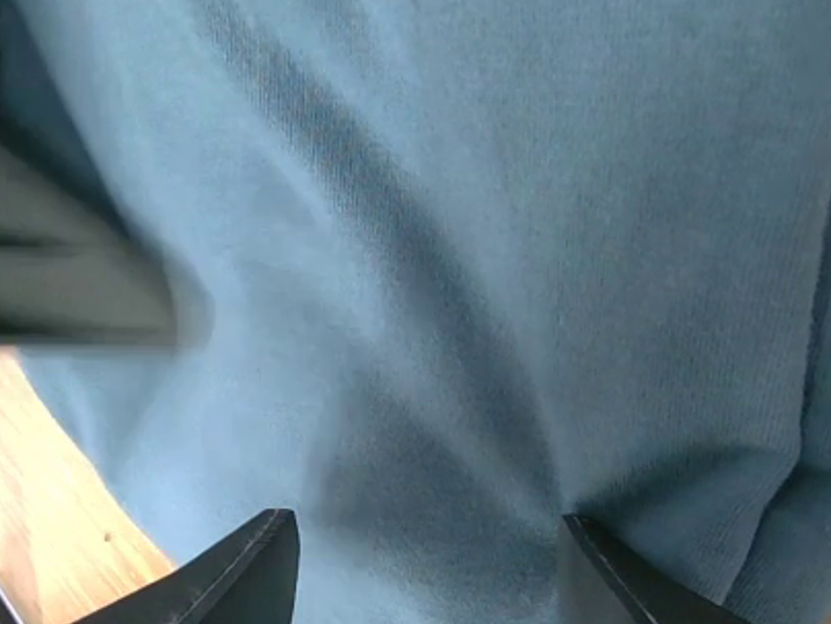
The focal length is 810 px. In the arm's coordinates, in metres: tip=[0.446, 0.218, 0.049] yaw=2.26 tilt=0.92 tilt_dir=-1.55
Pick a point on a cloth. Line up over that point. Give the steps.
Cloth: pixel (455, 250)
Spot straight below the gripper: (477, 506)
Gap right in the picture ≈ -0.006 m
Gap up in the picture ≈ 0.049 m
Picture right, in the arm's axes = (cos(yaw), sin(yaw)) = (cos(2.26), sin(2.26)) = (-0.636, 0.772)
Picture up, in the arm's axes = (-sin(yaw), cos(yaw)) = (-0.772, -0.636)
Move = gap right × picture right + gap up × picture up = -0.006 × (-0.636, 0.772) + 0.049 × (-0.772, -0.636) = (-0.034, -0.036) m
Target = tip + move = (0.446, 0.218) + (-0.034, -0.036) = (0.412, 0.182) m
Length of the move = √((-0.034)² + (-0.036)²) = 0.050 m
Lined up to begin with (within 0.02 m)? 0.050 ≥ 0.02, so no
